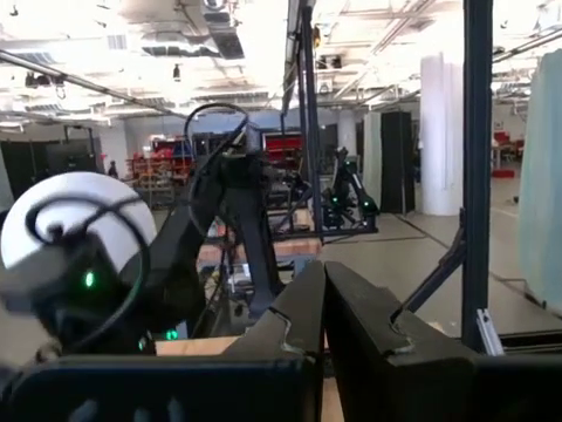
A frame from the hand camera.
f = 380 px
The camera is separated from pixel (305, 335) by 0.06 meters.
The camera is separated from pixel (94, 156) by 4.92 meters.
The camera is separated from pixel (397, 89) by 5.23 meters.
The camera is separated from pixel (432, 157) by 4.90 meters.
The camera is separated from pixel (28, 157) by 4.65 meters.
The camera is separated from pixel (342, 104) by 5.36 meters.
Judging by eye, pixel (445, 128) is 4.77 meters from the camera.
